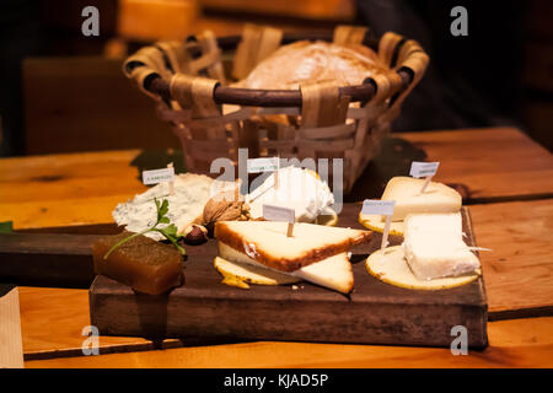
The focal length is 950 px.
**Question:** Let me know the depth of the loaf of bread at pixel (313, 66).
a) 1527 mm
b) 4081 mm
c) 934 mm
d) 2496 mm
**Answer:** c)

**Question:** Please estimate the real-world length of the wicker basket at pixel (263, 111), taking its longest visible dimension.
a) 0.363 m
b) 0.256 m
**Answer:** b)

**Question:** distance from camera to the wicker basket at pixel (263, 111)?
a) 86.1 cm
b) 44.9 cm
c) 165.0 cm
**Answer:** a)

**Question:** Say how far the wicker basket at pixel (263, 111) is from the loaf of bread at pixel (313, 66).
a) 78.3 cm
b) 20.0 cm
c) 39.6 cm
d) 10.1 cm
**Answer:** d)

